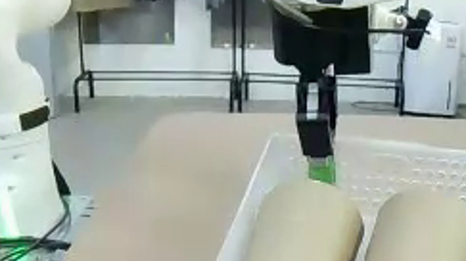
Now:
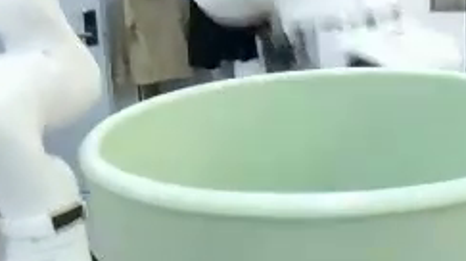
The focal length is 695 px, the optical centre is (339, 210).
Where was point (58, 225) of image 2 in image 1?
[26, 125]
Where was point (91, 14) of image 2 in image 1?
out of view
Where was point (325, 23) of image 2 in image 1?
out of view
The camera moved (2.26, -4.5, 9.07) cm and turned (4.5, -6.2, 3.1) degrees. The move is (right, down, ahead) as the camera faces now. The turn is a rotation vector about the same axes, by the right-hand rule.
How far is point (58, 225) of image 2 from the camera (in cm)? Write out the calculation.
Same point in image 1: (26, 125)
Lens distortion: too large to triangulate
Depth by eye: about 82.8 cm
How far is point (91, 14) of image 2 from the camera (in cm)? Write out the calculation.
Same point in image 1: out of view, so can't triangulate
Depth by eye: about 368.1 cm
